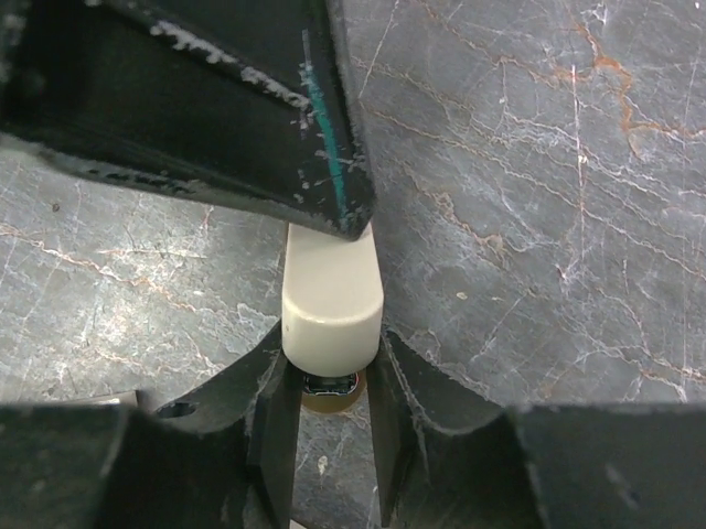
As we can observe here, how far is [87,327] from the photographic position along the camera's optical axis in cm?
15.7

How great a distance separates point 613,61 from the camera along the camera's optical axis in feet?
0.60

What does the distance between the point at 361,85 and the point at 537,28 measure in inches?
2.82

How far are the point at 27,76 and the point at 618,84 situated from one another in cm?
19.2

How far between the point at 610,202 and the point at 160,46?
16.2 centimetres

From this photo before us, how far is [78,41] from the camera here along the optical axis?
0.07 metres

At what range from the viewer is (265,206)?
97 mm

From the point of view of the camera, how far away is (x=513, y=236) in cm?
17.2

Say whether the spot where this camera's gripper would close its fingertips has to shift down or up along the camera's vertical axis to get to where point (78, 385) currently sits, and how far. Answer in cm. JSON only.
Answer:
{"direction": "down", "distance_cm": 2.3}

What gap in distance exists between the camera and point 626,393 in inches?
6.65

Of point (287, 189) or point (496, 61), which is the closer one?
point (287, 189)

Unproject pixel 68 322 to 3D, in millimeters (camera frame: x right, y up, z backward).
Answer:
(-95, -19, -156)

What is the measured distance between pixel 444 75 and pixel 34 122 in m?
0.15

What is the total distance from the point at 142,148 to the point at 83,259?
10.2cm

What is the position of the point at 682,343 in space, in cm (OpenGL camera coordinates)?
(11.8, -2.8, -17.2)

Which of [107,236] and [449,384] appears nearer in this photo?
[449,384]

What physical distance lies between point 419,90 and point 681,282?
0.386 ft

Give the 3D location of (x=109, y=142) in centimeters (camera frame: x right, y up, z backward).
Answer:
(-3.8, 1.9, -7.3)

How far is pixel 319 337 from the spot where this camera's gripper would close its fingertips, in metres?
0.05

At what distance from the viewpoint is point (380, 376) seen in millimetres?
107

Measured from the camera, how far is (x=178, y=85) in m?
0.08

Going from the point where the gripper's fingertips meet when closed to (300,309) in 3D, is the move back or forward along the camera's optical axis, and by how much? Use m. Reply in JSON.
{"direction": "back", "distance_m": 0.046}

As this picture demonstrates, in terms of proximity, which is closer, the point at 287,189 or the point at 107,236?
the point at 287,189

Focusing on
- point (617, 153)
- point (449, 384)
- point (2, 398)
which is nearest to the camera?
point (449, 384)

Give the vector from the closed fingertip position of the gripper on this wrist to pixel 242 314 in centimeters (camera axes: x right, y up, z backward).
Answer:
(-3.2, 0.0, -1.2)

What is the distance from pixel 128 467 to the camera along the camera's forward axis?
3.5 centimetres

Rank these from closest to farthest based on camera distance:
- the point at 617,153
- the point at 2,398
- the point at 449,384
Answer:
the point at 449,384, the point at 2,398, the point at 617,153
